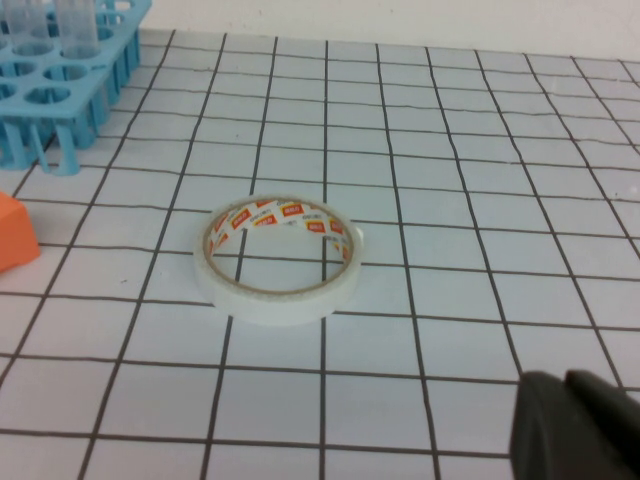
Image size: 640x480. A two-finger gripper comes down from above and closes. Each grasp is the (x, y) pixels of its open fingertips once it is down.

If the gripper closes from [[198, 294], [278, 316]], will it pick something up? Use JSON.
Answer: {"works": false, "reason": "too_narrow"}

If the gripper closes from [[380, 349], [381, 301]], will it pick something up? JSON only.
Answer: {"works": false, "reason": "misses"}

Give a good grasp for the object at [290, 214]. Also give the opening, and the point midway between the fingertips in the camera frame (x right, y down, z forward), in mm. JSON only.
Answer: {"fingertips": [[175, 254], [234, 258]], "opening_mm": 32, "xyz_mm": [-59, 6, 335]}

